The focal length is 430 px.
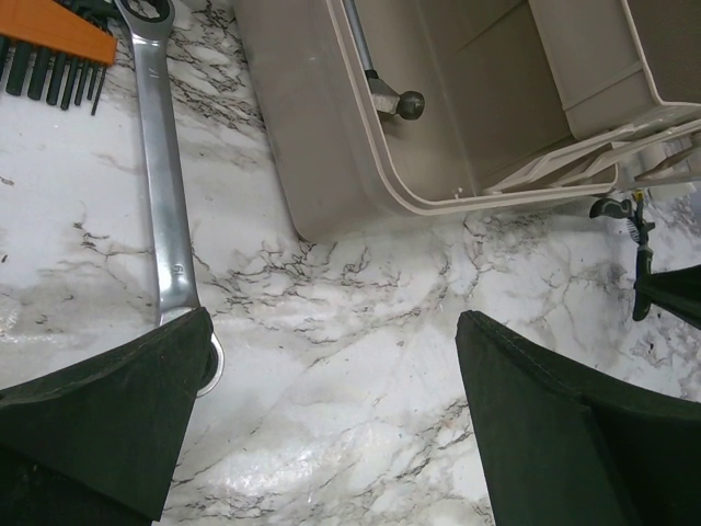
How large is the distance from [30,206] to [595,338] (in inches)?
18.86

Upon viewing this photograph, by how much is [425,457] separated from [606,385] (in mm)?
228

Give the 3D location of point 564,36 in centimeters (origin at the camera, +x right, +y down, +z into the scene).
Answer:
(11.7, -12.9, 23.6)

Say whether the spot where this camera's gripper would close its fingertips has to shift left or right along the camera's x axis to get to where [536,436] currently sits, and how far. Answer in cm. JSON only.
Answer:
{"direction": "right", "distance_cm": 4.3}

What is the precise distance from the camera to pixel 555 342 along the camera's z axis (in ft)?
1.31

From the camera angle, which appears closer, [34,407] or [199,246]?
[34,407]

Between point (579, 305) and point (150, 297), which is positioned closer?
point (150, 297)

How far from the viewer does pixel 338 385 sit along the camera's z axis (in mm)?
262

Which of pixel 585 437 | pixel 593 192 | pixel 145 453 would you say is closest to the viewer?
pixel 585 437

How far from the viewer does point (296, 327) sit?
0.25m

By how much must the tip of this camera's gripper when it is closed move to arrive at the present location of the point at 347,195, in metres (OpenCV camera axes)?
(0.004, -0.053, 0.055)

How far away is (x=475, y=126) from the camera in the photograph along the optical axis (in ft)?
1.18

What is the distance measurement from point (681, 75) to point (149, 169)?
0.37 m

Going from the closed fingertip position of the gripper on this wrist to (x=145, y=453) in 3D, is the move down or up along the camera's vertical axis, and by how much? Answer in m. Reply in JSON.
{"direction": "down", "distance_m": 0.025}

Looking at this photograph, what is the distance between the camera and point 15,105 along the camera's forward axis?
0.20 metres

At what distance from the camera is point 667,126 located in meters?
0.26

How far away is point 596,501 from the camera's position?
0.07 metres

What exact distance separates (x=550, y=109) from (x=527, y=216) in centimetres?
13.1

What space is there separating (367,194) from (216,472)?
0.15 metres

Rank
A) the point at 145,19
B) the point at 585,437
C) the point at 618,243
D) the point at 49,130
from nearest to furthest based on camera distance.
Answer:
the point at 585,437 < the point at 49,130 < the point at 145,19 < the point at 618,243

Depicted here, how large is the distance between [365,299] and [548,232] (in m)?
0.25

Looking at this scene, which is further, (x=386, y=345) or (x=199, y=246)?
(x=386, y=345)

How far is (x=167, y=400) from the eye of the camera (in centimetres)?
11.3

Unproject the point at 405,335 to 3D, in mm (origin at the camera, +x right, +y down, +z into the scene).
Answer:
(36, 47, 300)

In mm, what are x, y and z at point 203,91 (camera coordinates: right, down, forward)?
(-90, -106, 255)

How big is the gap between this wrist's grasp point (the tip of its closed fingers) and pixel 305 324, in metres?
0.11

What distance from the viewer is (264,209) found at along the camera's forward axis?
0.26 metres
